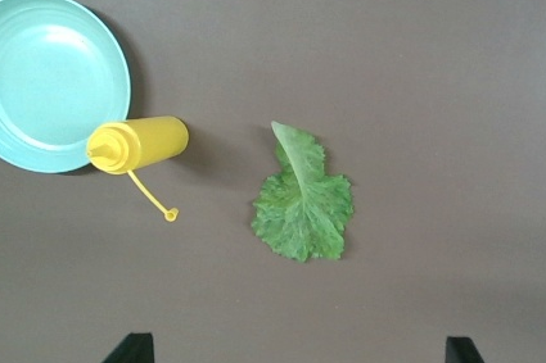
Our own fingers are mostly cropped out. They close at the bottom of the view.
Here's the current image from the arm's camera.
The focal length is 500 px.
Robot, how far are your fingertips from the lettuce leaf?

about 40.2 cm

